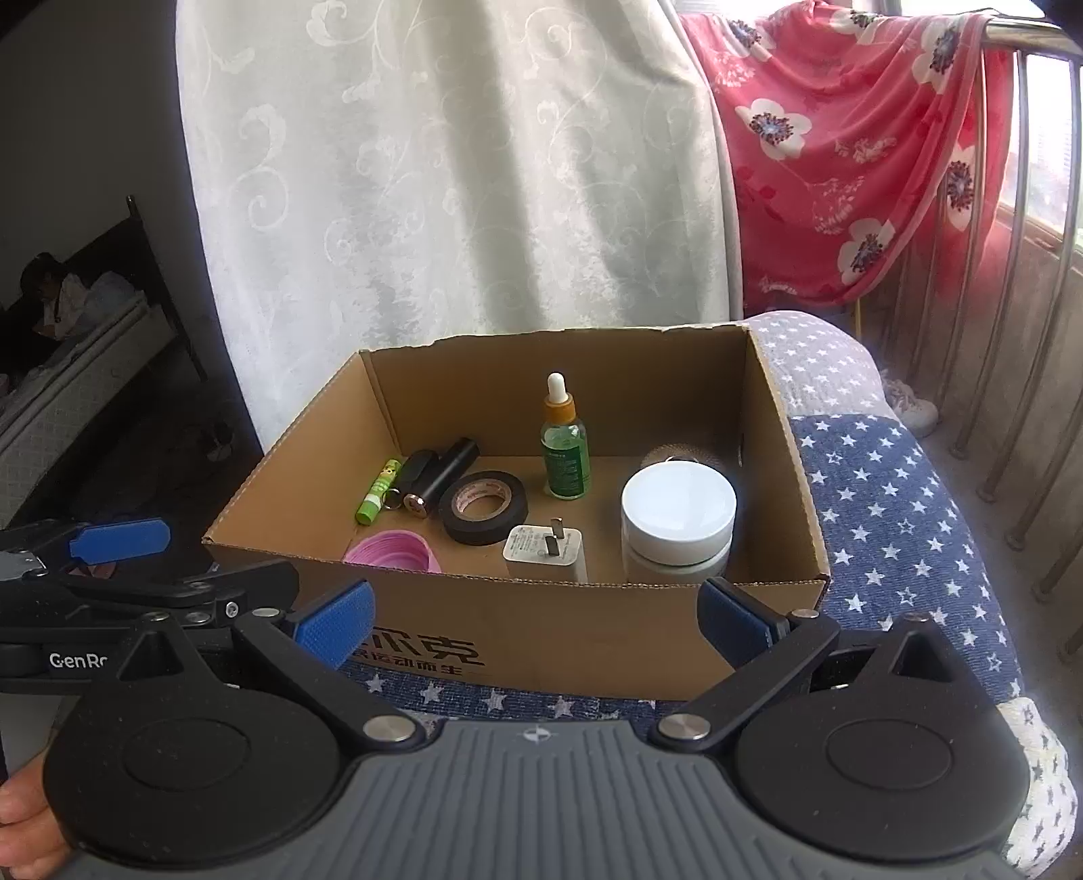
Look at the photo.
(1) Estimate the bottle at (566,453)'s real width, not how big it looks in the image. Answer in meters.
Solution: Around 0.031 m across.
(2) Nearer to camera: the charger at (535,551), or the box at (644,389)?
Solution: The charger is in front.
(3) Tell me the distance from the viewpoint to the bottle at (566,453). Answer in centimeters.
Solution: Estimated at 34.7 cm.
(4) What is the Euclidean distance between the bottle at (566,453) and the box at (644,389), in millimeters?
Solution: I'd say 77 mm.
